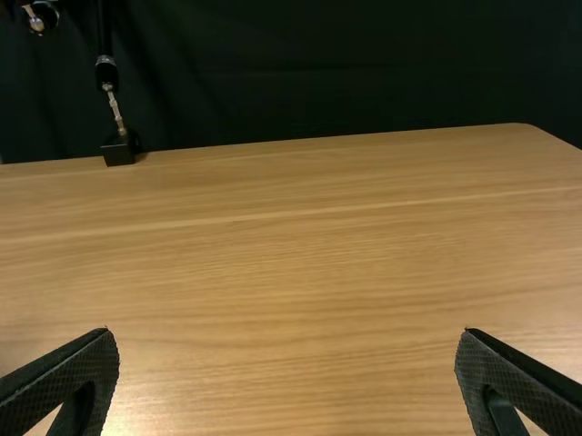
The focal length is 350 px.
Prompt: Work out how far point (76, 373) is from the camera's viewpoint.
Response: 7.8 centimetres or so.

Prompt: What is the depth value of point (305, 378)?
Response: 24.7 centimetres or so.

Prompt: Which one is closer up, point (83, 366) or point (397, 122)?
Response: Point (83, 366).

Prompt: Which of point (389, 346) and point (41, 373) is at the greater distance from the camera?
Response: It's point (389, 346).

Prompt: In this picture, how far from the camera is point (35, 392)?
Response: Around 6.7 centimetres.

